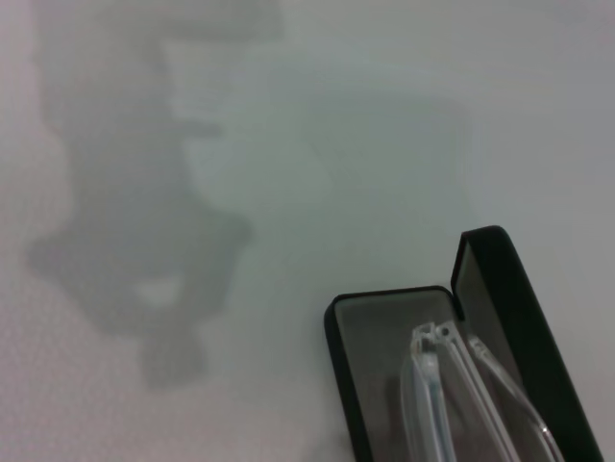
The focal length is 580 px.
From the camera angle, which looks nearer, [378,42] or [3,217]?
[3,217]

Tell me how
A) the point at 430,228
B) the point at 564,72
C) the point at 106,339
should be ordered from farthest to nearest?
the point at 564,72 > the point at 430,228 > the point at 106,339

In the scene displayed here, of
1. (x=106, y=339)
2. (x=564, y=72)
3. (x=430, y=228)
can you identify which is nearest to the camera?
(x=106, y=339)

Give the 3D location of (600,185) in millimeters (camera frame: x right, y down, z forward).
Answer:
(194, -32, 398)

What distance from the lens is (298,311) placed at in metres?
0.281

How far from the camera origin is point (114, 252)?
0.884 feet

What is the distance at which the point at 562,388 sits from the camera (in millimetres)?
206

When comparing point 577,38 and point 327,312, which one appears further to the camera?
point 577,38

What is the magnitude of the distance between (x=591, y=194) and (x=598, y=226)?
0.086ft

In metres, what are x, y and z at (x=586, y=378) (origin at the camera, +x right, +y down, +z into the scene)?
(0.144, 0.077, 0.310)

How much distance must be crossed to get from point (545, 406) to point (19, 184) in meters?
0.244

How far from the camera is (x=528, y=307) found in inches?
8.63

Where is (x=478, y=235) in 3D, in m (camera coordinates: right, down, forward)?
(0.066, 0.001, 0.235)

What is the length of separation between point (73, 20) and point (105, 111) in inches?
2.69

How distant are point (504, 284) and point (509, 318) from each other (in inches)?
0.52

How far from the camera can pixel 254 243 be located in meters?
0.295

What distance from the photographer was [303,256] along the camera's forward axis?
300 millimetres

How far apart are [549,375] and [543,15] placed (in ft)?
1.271

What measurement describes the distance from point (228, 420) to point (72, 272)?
0.094 metres

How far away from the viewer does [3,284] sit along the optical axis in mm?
247

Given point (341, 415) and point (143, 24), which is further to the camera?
point (143, 24)

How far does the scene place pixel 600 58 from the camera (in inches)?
19.29

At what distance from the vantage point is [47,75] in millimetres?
314
